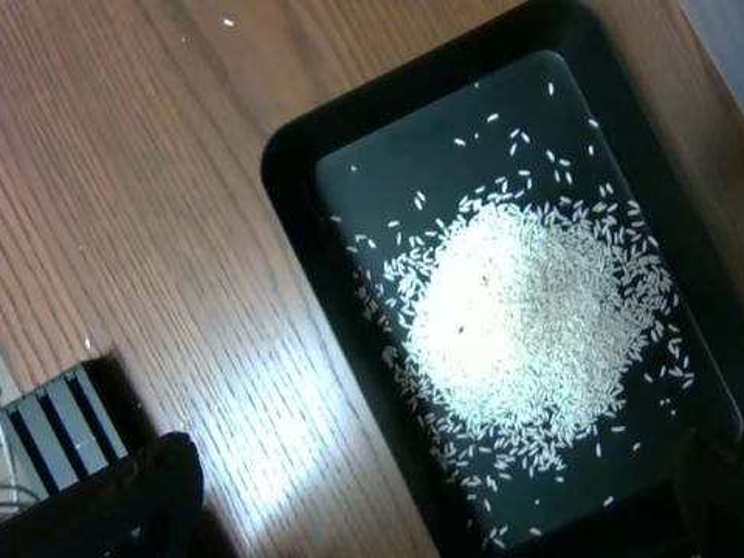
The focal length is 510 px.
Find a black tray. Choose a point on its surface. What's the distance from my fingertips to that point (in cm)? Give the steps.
Where the fingertips would meet: at (428, 458), depth ≈ 9.5 cm
Black tray: at (365, 152), depth ≈ 28.8 cm
Ahead = object depth - fingertip depth = 28.8 - 9.5 = 19.3 cm
Right of the fingertips ≈ -3.8 cm
Down from the fingertips ≈ -10.7 cm
Total distance = sqrt(ahead^2 + right^2 + down^2) = sqrt(19.3^2 + (-3.8)^2 + (-10.7)^2) = 22.4 cm
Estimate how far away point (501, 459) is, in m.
0.284
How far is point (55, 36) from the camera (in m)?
0.303
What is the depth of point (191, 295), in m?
0.297
